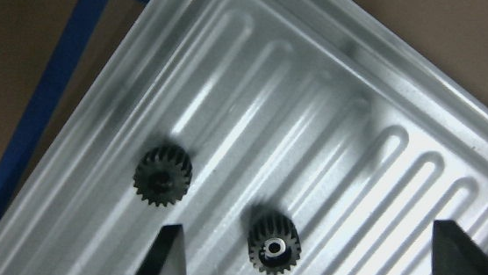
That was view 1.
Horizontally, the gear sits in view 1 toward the left.
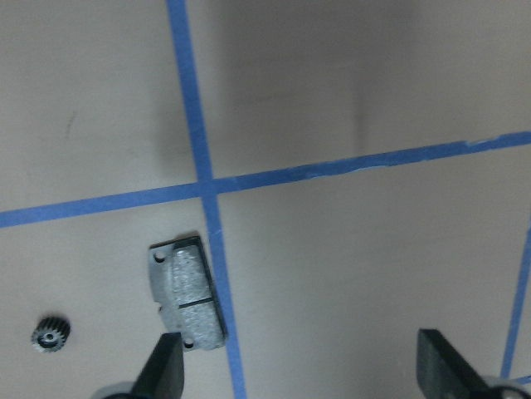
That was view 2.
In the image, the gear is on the left.
